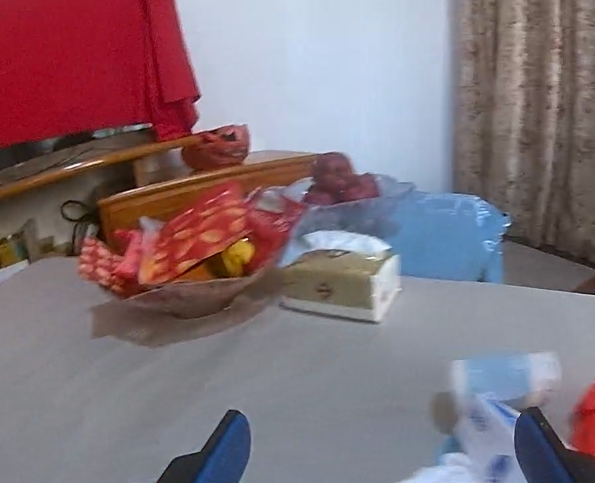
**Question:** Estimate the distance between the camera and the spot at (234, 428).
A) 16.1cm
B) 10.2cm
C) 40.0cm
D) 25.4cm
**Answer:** B)

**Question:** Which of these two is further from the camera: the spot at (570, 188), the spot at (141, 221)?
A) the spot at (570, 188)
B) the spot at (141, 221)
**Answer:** A)

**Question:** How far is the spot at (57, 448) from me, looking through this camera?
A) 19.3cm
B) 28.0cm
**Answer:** B)

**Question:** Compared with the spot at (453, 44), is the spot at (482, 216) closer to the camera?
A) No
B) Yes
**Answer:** B)

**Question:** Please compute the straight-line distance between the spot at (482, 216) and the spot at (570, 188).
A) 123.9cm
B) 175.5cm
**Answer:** A)

